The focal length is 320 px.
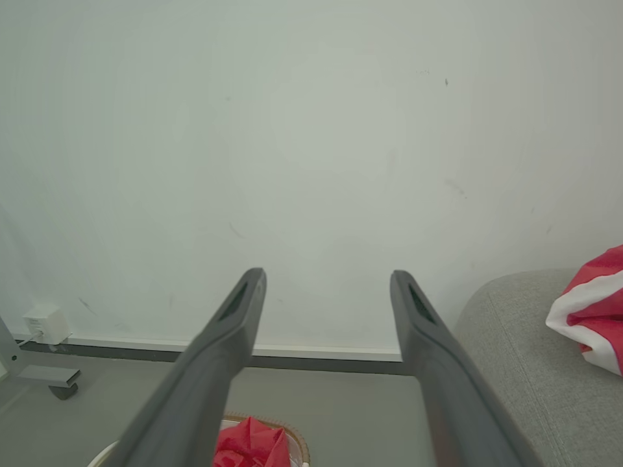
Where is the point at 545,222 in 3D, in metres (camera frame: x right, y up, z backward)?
(0.400, 0.020, -0.514)

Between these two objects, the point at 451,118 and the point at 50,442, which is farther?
the point at 50,442

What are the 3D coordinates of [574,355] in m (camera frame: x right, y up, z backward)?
(0.250, -0.115, -0.270)

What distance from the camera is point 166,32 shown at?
0.550 metres

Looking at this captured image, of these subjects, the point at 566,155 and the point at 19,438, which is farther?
the point at 19,438

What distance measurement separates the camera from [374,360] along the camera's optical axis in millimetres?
684

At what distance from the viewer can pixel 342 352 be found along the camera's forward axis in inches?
27.54

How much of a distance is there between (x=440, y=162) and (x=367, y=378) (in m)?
0.498

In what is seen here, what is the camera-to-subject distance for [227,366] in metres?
0.079

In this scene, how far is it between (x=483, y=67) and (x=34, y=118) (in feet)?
2.756

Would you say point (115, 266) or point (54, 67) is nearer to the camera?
point (54, 67)

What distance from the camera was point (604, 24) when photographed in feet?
1.334

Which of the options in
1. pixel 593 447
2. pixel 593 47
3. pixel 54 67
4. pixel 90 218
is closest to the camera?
pixel 593 447

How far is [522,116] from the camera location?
470mm

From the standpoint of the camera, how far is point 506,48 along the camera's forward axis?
17.60 inches

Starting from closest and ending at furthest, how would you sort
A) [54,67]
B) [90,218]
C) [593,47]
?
[593,47] < [54,67] < [90,218]

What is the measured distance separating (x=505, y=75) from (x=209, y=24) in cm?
46.3

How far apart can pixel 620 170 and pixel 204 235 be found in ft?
2.464

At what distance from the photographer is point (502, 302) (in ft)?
1.262

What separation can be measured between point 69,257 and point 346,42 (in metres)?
0.786

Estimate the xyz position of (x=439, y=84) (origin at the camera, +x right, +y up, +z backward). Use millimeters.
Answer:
(193, 227, -484)

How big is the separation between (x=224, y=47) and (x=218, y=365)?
58.1 centimetres

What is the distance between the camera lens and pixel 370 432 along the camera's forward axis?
22.73 inches
